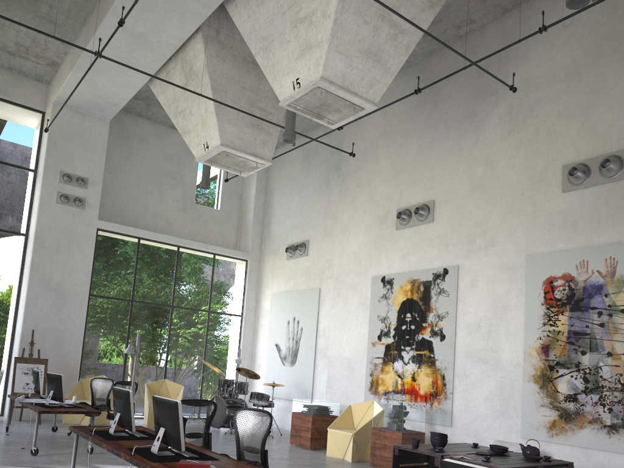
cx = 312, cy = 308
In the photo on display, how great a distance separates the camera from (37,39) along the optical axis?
12029 mm

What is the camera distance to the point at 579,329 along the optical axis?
26.8 ft

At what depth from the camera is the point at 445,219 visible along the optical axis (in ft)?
34.6

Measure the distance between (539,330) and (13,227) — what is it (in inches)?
1176

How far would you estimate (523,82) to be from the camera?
31.3ft

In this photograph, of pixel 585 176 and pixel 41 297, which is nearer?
pixel 585 176

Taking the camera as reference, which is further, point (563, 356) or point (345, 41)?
point (563, 356)

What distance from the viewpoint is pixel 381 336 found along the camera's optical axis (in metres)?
11.5

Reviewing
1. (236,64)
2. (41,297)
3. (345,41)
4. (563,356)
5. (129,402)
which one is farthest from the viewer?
(41,297)

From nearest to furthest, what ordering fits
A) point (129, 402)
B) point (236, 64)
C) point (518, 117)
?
point (129, 402), point (518, 117), point (236, 64)

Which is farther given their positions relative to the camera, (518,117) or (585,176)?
(518,117)

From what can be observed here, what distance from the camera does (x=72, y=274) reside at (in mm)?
13410

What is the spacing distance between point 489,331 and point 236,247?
984 centimetres

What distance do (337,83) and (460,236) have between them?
3.82 metres

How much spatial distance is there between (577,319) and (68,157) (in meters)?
12.2

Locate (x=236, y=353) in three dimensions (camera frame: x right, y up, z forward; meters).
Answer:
(-5.11, -3.05, 36.04)

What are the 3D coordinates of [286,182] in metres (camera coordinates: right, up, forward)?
(-0.79, 3.83, 16.29)

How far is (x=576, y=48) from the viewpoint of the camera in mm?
8821

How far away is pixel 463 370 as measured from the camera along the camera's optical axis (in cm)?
977

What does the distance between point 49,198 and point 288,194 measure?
21.3 ft

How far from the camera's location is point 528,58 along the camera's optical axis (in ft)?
31.3

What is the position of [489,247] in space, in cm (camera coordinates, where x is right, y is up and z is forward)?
(320, 110, 966)

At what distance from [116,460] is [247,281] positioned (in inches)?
340
